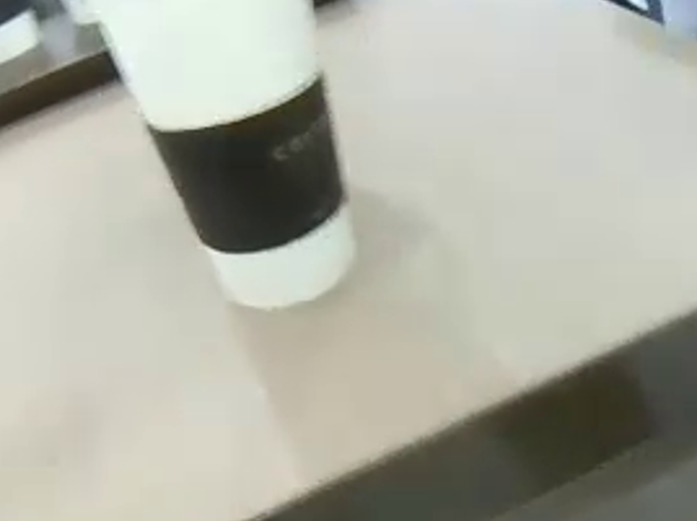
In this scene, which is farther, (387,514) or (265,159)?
(265,159)

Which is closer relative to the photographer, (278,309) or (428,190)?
(278,309)

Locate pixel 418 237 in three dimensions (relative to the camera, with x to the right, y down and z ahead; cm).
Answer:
(3.0, -1.0, 41.0)

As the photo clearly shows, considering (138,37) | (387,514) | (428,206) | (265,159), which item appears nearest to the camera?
(387,514)

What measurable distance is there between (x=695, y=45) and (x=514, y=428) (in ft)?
1.087

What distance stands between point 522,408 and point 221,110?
0.152m

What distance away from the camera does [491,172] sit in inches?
17.35

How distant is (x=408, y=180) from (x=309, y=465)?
182mm

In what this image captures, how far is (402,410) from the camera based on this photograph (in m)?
0.322

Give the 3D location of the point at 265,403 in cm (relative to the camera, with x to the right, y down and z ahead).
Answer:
(-3.1, 5.2, 34.4)

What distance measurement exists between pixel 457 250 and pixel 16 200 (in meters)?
0.299

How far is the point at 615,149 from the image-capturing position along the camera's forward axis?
0.431 metres

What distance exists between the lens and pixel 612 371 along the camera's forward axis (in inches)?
10.83

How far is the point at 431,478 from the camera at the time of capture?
265mm

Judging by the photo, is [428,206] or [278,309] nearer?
[278,309]

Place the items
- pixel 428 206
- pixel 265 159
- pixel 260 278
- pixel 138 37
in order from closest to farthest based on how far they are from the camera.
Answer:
pixel 138 37
pixel 265 159
pixel 260 278
pixel 428 206

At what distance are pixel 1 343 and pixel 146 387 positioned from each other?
0.331 feet

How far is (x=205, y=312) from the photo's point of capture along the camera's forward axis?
1.322 ft

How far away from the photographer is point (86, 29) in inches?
31.42

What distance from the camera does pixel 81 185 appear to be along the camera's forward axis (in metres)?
0.543

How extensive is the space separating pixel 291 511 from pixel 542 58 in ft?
1.190

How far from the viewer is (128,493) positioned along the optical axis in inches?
12.63

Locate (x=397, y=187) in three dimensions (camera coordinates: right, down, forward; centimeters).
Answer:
(2.3, -3.5, 44.9)
